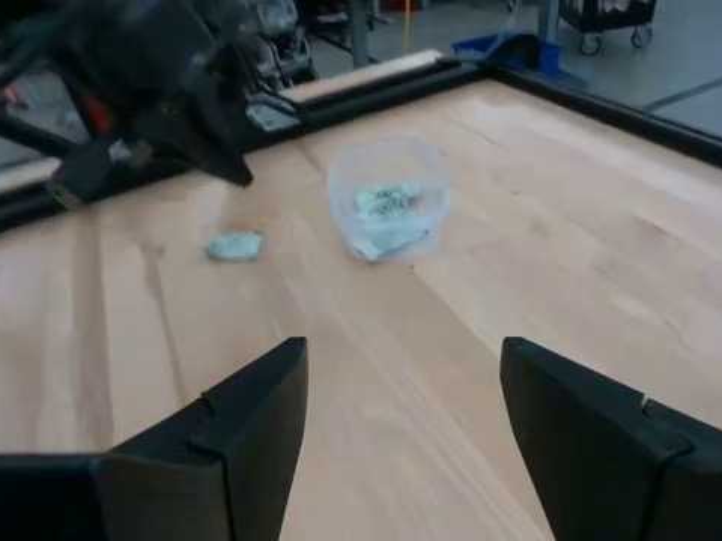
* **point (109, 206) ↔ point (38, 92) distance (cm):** 224.5
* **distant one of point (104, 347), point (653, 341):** point (104, 347)
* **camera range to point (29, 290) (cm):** 42.8
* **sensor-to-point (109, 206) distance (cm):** 53.3
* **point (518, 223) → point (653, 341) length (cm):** 15.0
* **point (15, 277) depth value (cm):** 44.8
